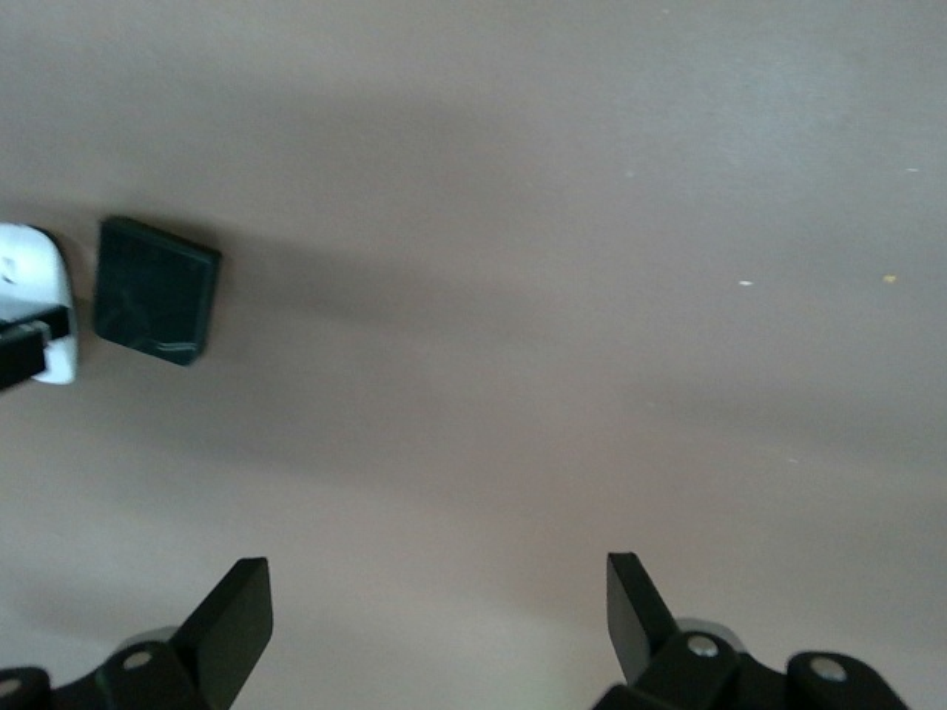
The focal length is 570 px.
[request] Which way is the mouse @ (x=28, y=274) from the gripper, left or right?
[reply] left
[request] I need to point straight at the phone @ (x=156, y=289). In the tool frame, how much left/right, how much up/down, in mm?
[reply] left: 194, up: 80
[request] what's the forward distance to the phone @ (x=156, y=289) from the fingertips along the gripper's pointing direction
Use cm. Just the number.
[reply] 22
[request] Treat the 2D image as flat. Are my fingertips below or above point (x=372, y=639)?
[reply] above
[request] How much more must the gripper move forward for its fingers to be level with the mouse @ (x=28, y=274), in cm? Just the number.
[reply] 22
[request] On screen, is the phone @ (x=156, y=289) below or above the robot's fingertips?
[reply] above
